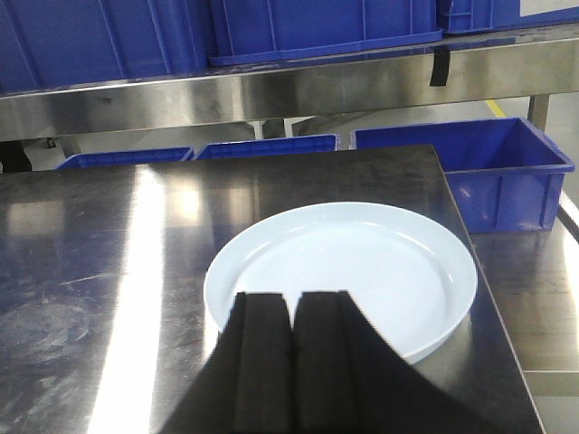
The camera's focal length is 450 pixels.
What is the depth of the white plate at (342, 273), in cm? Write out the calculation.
Real size ≈ 18.1 cm
Edges: (219, 252), (473, 297)
Size in the image = √((473 - 219)² + (297 - 252)²) = 258 px
Depth = focal length × real size / size in the image = 450 × 18.1 / 258 = 31.6 cm
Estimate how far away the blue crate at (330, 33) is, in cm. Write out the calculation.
Real size ≈ 33.7 cm
Edges: (215, 33), (441, 33)
Size in the image = 441 - 215 = 226 px
Depth = focal length × real size / size in the image = 450 × 33.7 / 226 = 67.1 cm
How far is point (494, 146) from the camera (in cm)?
116.9
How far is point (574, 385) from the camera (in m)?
0.71
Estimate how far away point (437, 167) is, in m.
0.48
